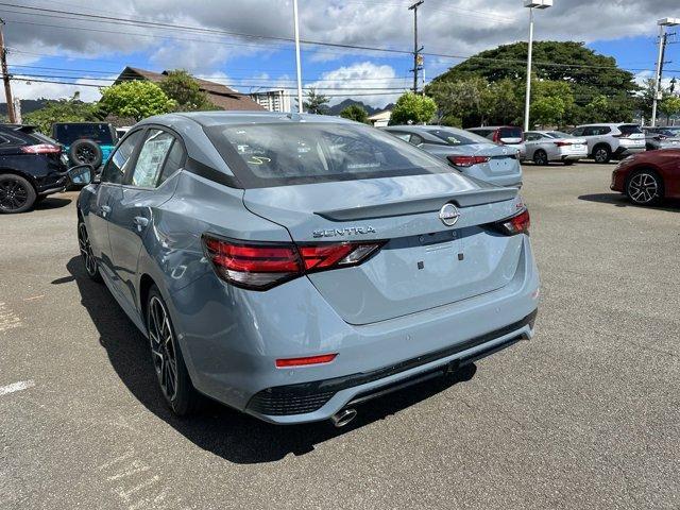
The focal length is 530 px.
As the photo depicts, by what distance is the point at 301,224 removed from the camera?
2158 mm

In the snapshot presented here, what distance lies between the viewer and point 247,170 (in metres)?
2.60

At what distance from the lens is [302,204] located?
2287 millimetres

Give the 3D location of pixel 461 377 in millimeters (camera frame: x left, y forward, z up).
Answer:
(-753, 3305, -760)

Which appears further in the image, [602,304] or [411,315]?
[602,304]

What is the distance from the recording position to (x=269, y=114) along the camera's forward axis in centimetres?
353

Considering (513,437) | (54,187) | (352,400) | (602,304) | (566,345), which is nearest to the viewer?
(352,400)

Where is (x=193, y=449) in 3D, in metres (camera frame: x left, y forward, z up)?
(0.72, 2.63, -0.96)

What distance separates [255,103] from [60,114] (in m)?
41.2

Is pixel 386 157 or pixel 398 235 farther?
pixel 386 157

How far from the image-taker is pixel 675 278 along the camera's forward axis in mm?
5320

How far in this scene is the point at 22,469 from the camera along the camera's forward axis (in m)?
2.52

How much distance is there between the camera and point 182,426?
9.27 feet

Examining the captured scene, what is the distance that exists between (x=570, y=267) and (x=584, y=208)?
476 centimetres

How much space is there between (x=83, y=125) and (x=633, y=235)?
14.0m

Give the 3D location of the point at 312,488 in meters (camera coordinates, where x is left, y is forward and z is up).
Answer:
(0.12, 2.34, -1.02)

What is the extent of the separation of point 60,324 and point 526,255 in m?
3.66

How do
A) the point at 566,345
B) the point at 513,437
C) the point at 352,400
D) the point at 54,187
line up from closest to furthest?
the point at 352,400, the point at 513,437, the point at 566,345, the point at 54,187

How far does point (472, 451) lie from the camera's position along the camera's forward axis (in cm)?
258

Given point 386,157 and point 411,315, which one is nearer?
point 411,315

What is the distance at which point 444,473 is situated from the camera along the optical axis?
7.93ft

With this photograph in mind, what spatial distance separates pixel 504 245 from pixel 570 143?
20.5 m

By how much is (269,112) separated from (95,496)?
8.14 ft
